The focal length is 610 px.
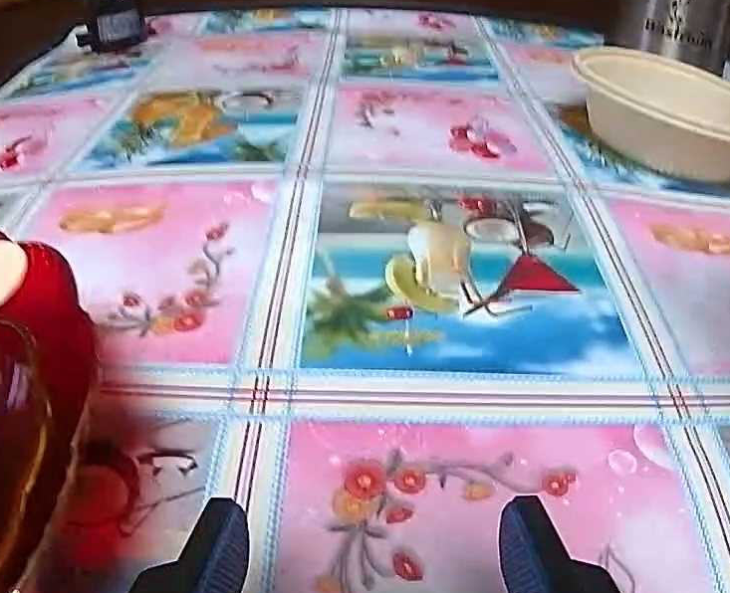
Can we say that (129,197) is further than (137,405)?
Yes

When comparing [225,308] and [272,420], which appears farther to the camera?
[225,308]

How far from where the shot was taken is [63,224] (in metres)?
0.277

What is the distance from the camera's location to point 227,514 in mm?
107

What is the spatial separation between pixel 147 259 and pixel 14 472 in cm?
13.7

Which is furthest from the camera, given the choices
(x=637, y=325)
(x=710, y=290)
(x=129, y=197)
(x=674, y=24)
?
(x=674, y=24)

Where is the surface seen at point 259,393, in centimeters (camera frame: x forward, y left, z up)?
(19.5, 3.4, -3.1)

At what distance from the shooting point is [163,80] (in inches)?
17.39

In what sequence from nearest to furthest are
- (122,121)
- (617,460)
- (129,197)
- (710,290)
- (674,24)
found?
(617,460) → (710,290) → (129,197) → (122,121) → (674,24)

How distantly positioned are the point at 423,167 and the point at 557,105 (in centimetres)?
16.5

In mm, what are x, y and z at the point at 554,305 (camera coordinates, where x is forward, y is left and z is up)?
(236, -75, -3)

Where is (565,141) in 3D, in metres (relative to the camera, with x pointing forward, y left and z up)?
(0.363, -0.124, 0.099)

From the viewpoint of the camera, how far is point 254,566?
0.481 ft

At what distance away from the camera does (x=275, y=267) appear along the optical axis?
0.249 metres

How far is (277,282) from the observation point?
0.241 metres

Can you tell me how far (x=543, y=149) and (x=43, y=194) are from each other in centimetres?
28.6

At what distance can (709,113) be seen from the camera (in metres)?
0.385

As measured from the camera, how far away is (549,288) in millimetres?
244

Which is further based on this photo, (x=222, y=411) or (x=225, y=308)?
(x=225, y=308)

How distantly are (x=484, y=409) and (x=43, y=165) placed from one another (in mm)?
295

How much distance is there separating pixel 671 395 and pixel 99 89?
44.7cm

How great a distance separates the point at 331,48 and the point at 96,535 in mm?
458

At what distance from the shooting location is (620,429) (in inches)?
7.32
